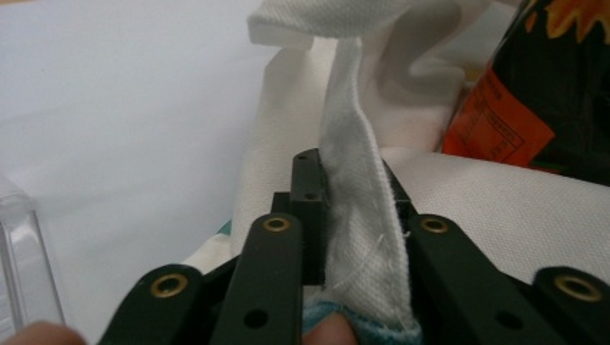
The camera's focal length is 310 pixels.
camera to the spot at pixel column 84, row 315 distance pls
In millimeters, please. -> 134 millimeters
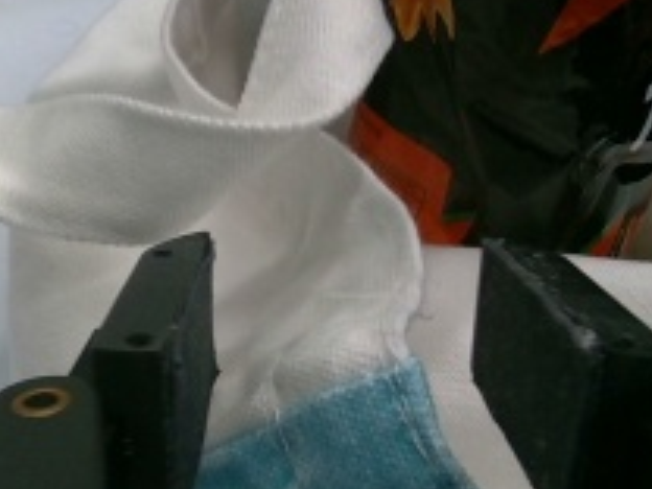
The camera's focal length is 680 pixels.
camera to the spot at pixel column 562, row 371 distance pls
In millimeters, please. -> 81 millimeters
